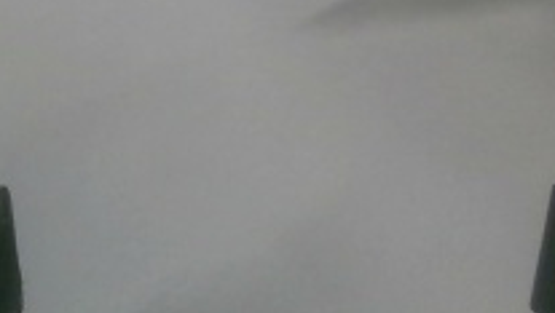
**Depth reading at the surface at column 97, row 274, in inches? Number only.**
5.5

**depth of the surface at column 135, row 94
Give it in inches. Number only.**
7.0

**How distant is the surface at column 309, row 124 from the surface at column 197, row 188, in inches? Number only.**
1.7

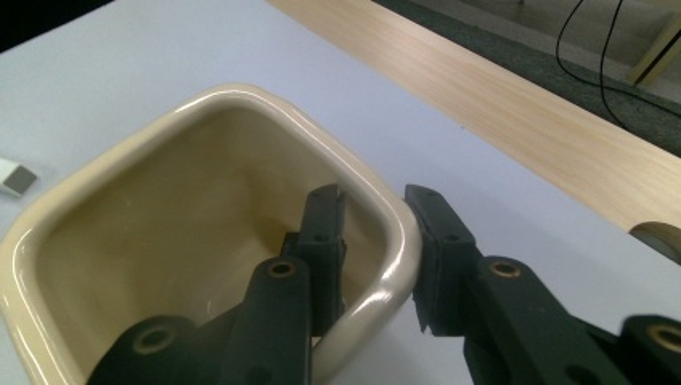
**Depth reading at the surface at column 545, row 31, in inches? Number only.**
51.5

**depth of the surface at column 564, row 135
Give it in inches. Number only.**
11.0

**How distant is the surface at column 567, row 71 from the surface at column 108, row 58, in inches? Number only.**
53.3

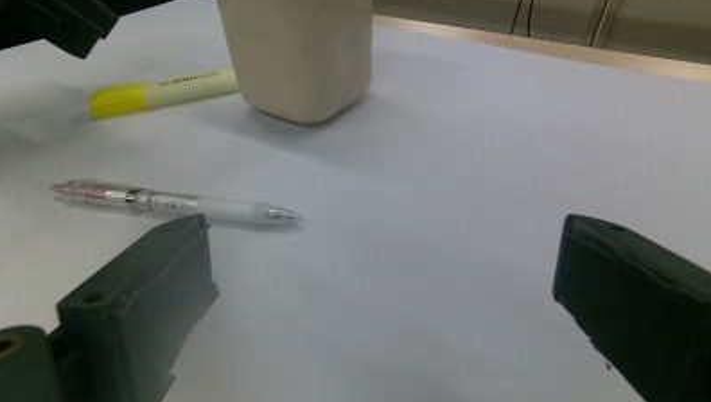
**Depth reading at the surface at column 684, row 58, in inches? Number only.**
46.9

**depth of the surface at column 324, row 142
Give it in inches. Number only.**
10.0

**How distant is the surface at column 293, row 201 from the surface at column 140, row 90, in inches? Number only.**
7.1

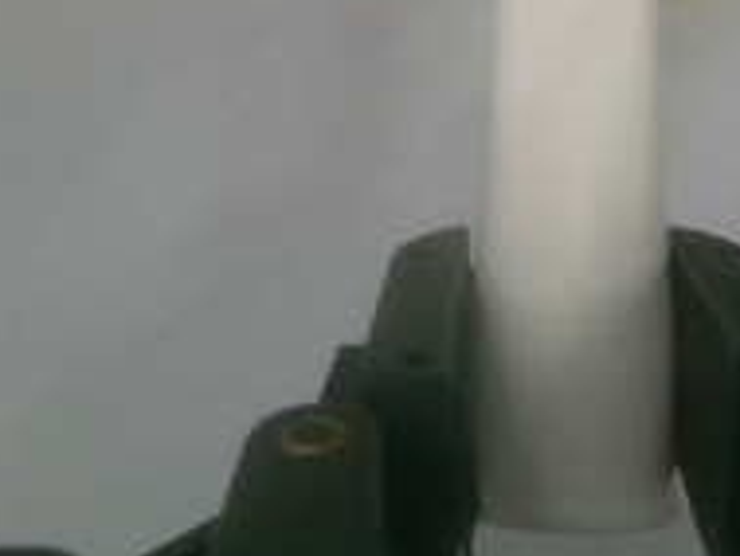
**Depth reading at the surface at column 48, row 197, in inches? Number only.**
6.0

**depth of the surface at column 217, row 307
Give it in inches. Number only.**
5.8

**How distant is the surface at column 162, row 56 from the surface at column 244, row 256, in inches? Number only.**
1.6

